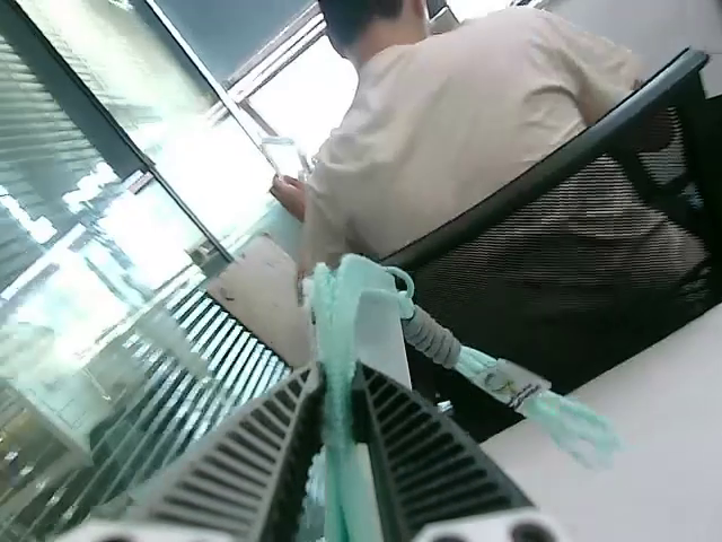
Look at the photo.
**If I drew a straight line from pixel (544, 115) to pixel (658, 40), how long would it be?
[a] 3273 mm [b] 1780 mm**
b

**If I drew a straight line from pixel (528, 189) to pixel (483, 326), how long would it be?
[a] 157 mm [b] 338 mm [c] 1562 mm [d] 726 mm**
a

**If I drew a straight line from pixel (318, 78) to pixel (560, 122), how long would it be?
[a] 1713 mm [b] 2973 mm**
a

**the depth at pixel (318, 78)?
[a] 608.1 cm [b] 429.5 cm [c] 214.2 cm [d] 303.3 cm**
c

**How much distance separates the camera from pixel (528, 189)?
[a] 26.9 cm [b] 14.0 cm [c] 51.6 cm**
c

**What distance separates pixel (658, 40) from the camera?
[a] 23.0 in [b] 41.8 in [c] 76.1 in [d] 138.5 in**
c

